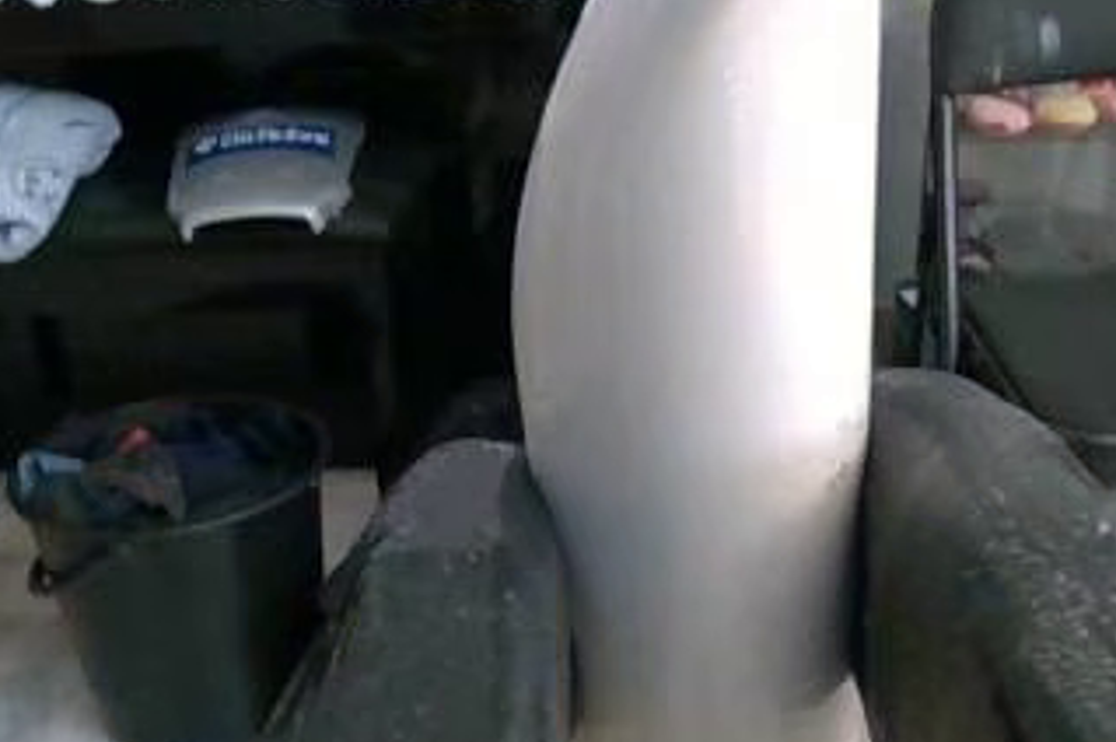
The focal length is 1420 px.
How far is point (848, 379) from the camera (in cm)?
8.7
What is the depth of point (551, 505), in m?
0.09
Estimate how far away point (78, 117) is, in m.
1.32
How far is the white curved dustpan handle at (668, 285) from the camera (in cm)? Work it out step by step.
Physical size ≈ 2.1 cm
Opposite edges: (519, 262), (868, 316)
Apparent size = √((868 - 519)² + (316 - 262)²) = 353 px
Depth = focal length × physical size / apparent size = 1420 × 2.1 / 353 = 8.4 cm
